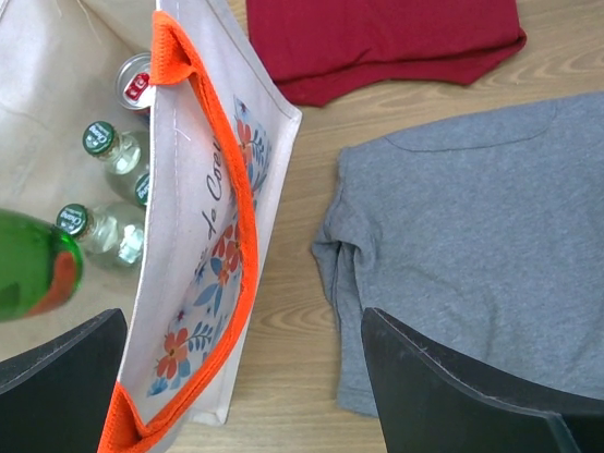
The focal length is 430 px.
Prompt: If the camera's view of one object were obstructed by the other after lining them up, which would be getting obstructed, the orange handle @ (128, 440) or the green cap @ (98, 136)?
Response: the green cap

Prompt: If detections are sorted by top-left-origin y in descending order, which comes first, the green cap @ (98, 136) or the orange handle?
Response: the orange handle

Prompt: In 'the green cap @ (98, 136) is ___ the camera than the orange handle', which phrase, farther from or closer to, would make the sentence wrong?
Response: closer to

Prompt: Sharing only one half of the picture, right or left, which half would mostly leave out the orange handle?
Response: right

Prompt: If the green cap @ (98, 136) swapped spots with whatever lies at the centre of the frame, would the centre item head left or right?
Response: left

